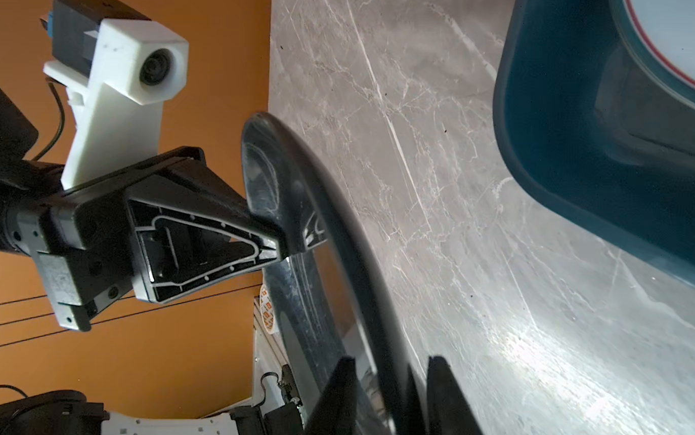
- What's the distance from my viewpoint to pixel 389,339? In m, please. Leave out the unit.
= 0.078
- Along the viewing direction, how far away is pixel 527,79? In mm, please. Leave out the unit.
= 165
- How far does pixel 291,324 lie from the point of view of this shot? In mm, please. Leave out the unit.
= 210
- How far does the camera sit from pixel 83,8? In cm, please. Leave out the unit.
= 15.7
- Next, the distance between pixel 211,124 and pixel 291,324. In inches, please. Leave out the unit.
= 23.2
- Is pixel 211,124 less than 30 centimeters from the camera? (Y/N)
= N
